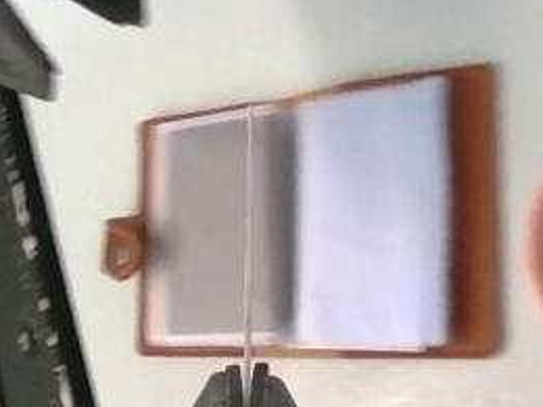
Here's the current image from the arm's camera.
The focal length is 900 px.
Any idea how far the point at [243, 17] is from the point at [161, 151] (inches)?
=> 2.6 in
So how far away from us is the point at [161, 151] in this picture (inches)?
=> 15.8 in
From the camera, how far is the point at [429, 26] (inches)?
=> 13.5 in
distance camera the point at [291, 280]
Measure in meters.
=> 0.351 m
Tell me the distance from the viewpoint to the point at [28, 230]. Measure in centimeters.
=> 43.8 cm
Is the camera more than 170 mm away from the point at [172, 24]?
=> yes
